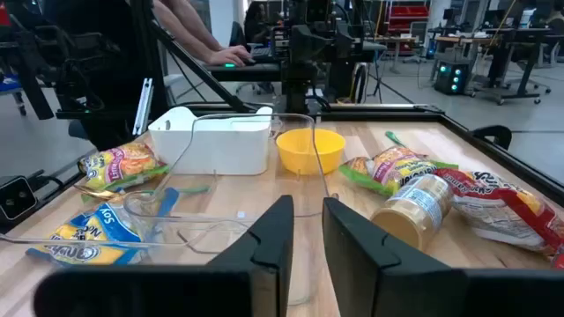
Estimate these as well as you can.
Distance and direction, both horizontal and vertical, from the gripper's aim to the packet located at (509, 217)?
Right: 0.222 m, down: 0.101 m
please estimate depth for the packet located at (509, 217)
0.290 m
